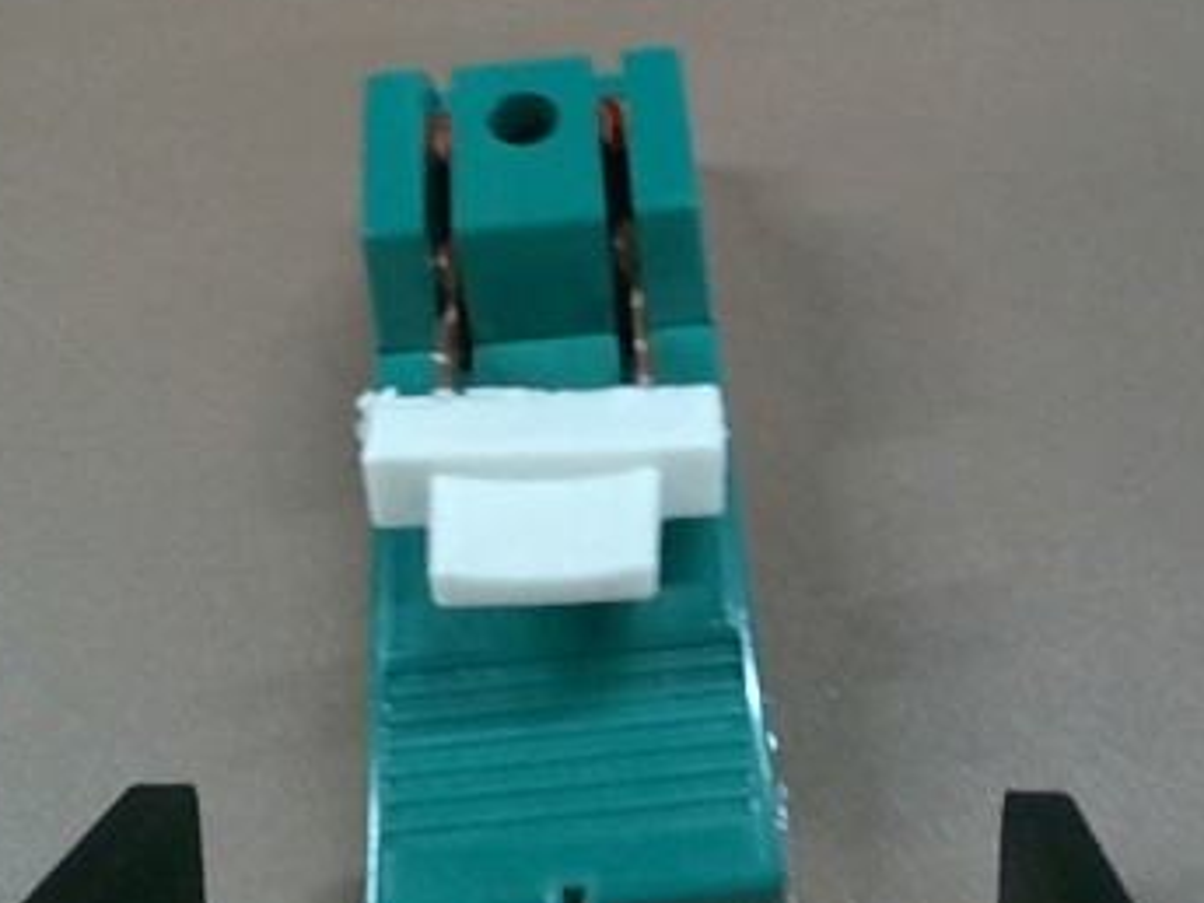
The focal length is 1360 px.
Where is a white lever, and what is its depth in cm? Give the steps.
Location: (544, 484)
Opposite edges: (370, 499), (727, 493)
Apparent size = sqrt((727 - 370)**2 + (499 - 493)**2) = 357 px
True size ~ 3.7 cm
Depth = focal length * true size / apparent size = 1360 * 3.7 / 357 = 14.1 cm
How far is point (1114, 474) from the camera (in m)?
0.190
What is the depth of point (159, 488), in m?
0.192
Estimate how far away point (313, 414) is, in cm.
19.8
